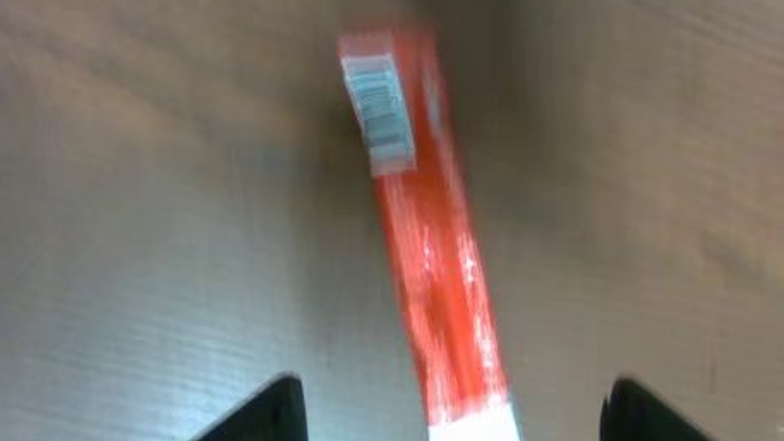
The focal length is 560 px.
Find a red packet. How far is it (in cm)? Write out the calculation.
Pixel: (386, 57)
Opposite edges: (394, 281), (480, 263)
Span in pixels = √((480 - 394)² + (281 - 263)²) = 88 px
Real span ≈ 2.8 cm
Distance from the camera = focal length · real span / span in pixels = 560 · 2.8 / 88 = 17.8 cm
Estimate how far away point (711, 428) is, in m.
0.20
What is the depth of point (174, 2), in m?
0.17
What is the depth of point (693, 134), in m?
0.20
